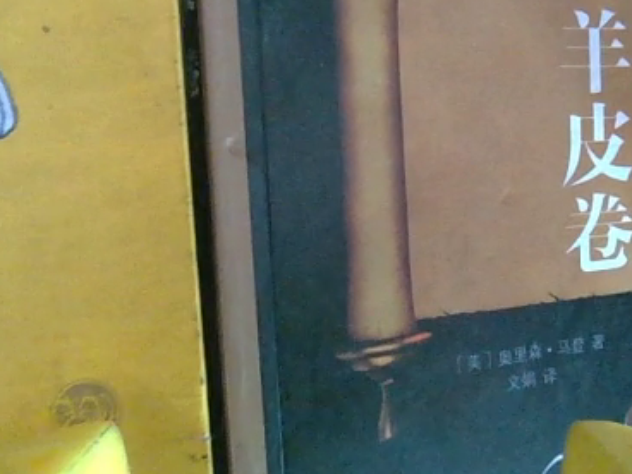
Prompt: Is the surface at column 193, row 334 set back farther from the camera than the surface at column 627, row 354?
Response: Nope.

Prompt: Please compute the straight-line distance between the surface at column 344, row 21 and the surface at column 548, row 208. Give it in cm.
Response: 5.0

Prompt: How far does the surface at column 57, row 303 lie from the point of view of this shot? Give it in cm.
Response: 10.1

